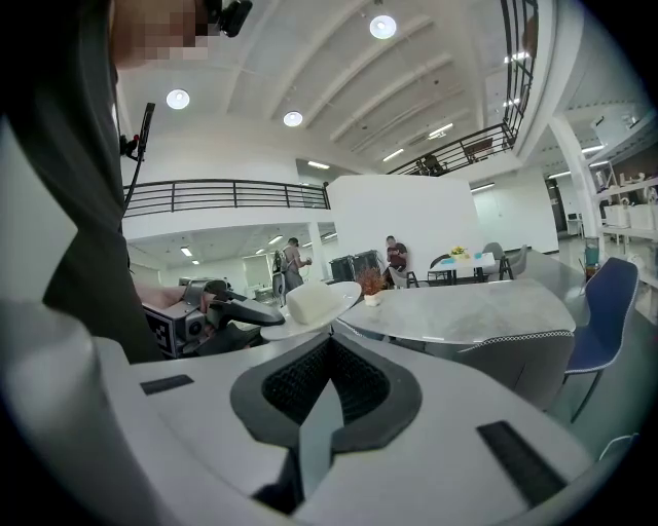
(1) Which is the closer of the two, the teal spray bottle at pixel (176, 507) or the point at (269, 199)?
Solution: Not in frame.
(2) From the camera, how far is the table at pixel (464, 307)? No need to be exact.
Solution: About 0.6 metres.
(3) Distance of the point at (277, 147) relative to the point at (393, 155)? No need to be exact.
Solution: About 5.8 metres.
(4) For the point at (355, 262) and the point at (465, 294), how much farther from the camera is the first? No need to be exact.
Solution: About 3.3 metres.
